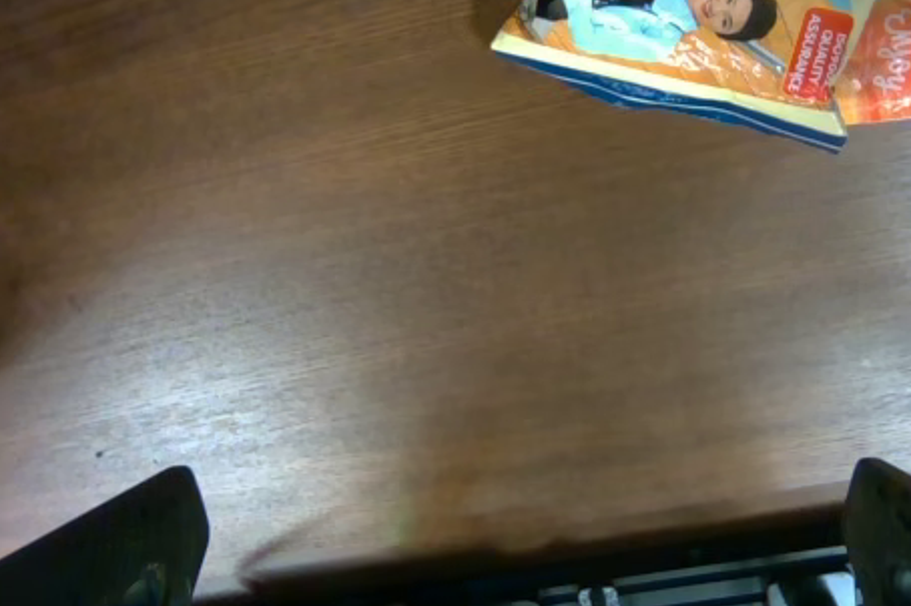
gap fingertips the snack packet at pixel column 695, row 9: 0.18 meters
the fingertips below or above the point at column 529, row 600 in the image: above
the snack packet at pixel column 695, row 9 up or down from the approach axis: up
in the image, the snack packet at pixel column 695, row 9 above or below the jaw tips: above
